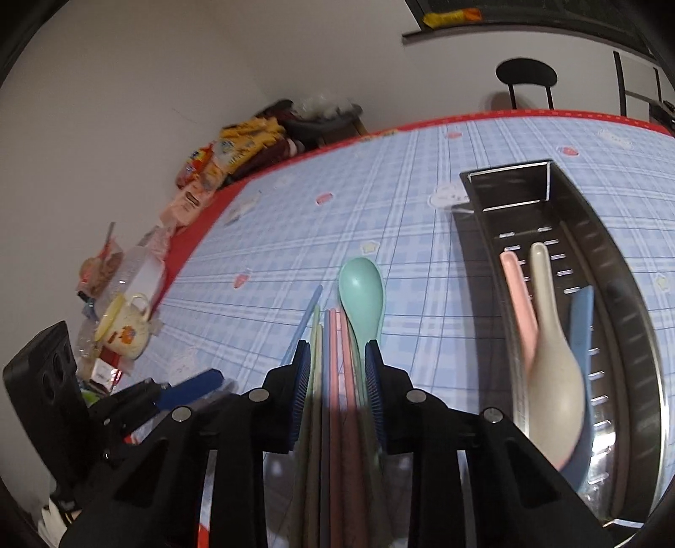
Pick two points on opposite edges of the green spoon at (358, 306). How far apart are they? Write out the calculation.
True span: about 3.3 cm
Endpoints: (344, 311), (385, 299)
Span in pixels = sqrt((385 - 344)^2 + (311 - 299)^2) = 43 px
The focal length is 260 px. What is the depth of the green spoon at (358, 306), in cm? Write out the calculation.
Distance = focal length * true span / span in pixels = 260 * 3.3 / 43 = 20.0 cm
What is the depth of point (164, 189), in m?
0.713
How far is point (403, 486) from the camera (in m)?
0.110
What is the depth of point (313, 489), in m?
0.123
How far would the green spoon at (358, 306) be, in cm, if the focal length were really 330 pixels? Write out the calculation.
Distance = focal length * true span / span in pixels = 330 * 3.3 / 43 = 25.3 cm
